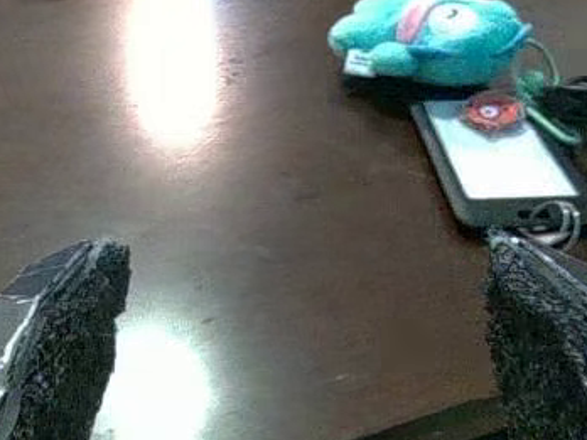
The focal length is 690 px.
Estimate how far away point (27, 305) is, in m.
0.086
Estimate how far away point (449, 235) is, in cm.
27.7
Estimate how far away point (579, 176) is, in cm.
29.7
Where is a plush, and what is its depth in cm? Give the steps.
Location: (434, 39)
Edges: (332, 28), (520, 48)
Apparent size = √((520 − 332)² + (48 − 28)²) = 189 px
True size ≈ 9.7 cm
Depth = focal length × true size ÷ apparent size = 690 × 9.7 ÷ 189 = 35.4 cm
